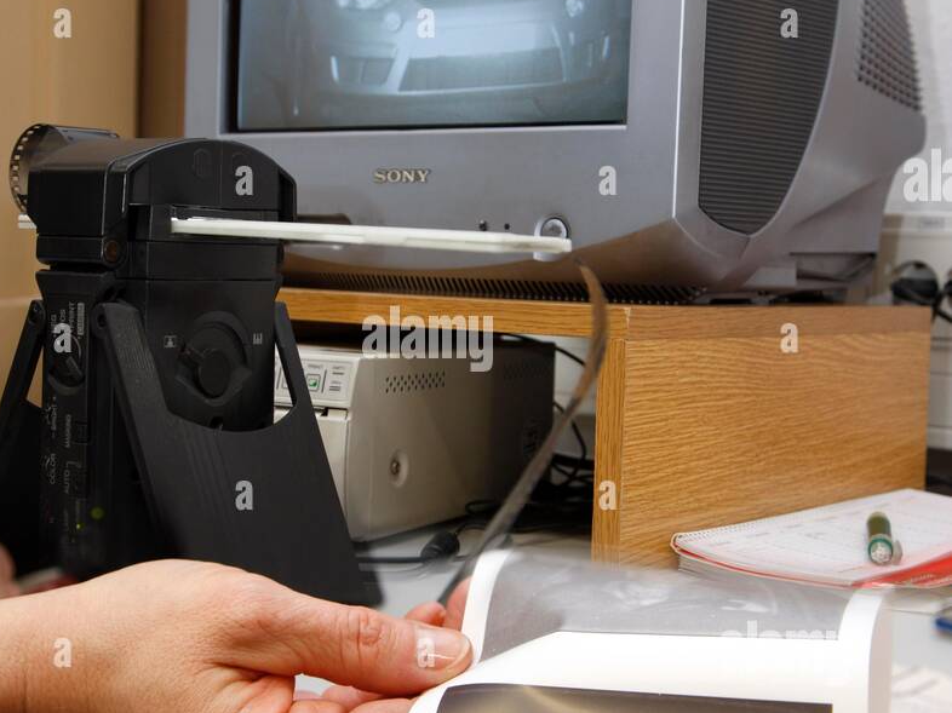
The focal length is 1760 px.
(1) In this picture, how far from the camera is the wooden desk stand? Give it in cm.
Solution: 95.2 centimetres
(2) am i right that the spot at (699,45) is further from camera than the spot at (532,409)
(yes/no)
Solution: No
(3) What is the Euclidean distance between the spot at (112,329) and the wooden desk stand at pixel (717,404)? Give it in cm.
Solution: 34.5 centimetres
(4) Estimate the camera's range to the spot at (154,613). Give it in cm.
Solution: 68.2 centimetres
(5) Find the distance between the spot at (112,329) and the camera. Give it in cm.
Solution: 77.5 centimetres
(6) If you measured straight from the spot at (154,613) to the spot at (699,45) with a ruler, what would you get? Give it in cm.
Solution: 45.8 centimetres
